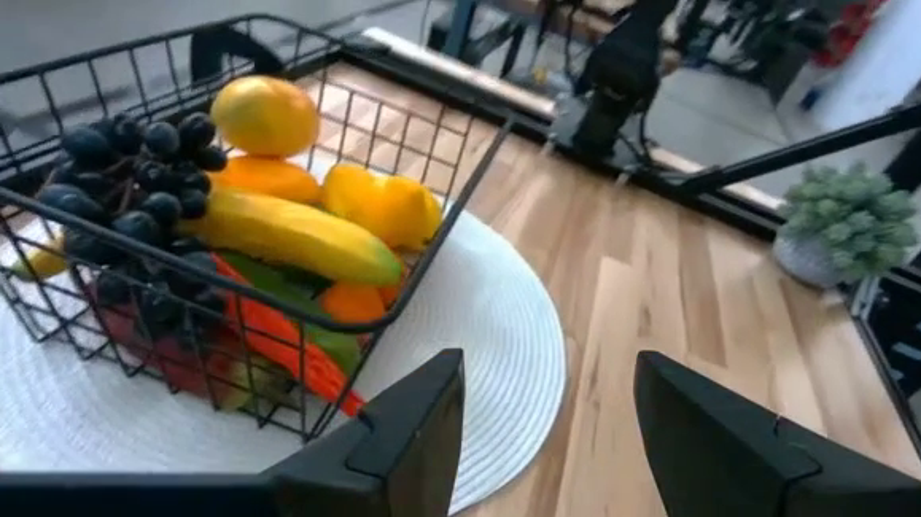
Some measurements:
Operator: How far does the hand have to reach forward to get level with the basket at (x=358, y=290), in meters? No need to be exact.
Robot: 0.21 m
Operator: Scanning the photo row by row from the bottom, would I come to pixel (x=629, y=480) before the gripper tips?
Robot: yes
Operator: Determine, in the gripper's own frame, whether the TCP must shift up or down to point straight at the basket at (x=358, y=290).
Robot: down
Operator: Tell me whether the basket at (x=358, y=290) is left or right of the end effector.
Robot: left
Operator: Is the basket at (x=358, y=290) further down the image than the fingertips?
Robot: no
